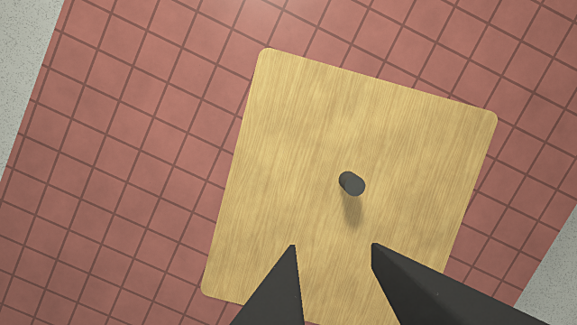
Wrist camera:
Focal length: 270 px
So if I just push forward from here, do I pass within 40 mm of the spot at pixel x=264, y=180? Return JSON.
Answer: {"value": false}
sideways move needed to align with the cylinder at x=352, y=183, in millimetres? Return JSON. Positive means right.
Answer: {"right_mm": 64}
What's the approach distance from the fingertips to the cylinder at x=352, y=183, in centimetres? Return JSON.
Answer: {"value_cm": 21.0}
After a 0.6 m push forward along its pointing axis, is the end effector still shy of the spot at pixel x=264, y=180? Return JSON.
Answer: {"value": false}
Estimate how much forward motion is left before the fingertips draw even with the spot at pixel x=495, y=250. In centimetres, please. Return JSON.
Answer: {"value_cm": 25.7}
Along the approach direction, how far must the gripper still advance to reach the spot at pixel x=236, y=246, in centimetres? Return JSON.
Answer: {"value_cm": 25.9}
